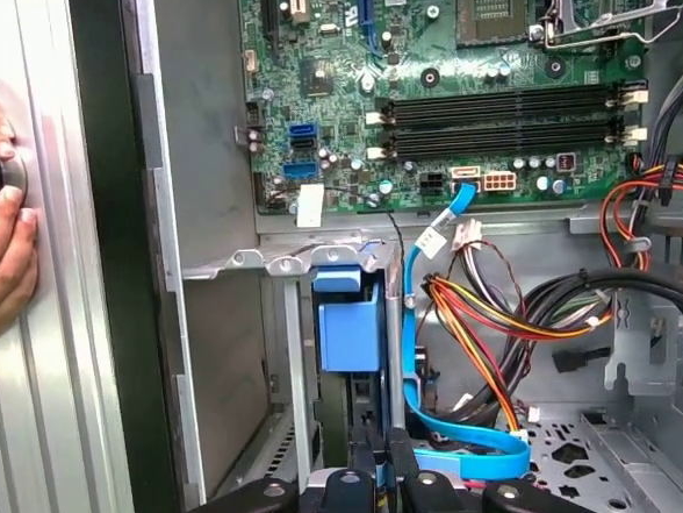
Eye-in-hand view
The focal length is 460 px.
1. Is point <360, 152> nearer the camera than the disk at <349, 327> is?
no
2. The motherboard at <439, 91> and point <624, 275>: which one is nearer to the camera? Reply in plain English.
I'd say point <624, 275>.
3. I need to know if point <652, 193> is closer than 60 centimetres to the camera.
yes
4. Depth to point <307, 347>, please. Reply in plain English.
Close to 18.5 centimetres.
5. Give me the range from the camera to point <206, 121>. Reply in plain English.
I'd estimate 25.7 centimetres.
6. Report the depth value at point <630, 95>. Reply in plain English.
I'd say 26.1 centimetres.
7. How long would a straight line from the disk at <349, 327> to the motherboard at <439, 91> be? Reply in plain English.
~18.6 centimetres
